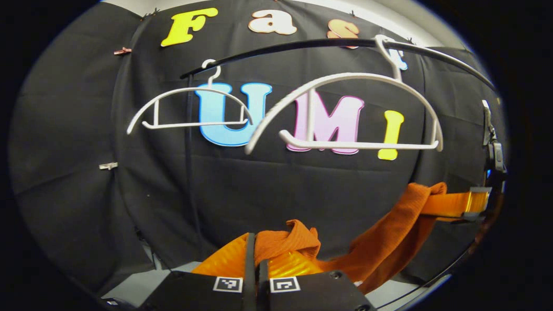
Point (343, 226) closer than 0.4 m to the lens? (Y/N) N
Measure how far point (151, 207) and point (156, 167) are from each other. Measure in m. Straight line: 0.329 m.
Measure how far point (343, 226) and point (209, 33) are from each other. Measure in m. Estimated: 1.369 m.
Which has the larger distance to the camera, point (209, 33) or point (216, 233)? Point (216, 233) lies farther out.
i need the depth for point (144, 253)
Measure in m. Somewhere near 0.669 m.
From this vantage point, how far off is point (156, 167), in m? It's about 0.699 m away.
